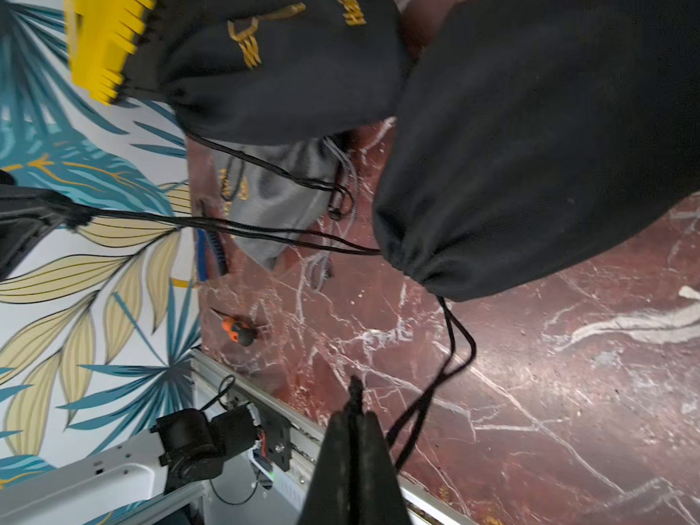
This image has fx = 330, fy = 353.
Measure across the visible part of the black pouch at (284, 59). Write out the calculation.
Actual size ≈ 19.8 cm
Edge pixels: (165, 99), (398, 22)
Apparent size = √((398 - 165)² + (99 - 22)²) = 245 px
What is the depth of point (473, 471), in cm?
27.9
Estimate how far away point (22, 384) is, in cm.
58.4
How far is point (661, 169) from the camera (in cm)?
14.1
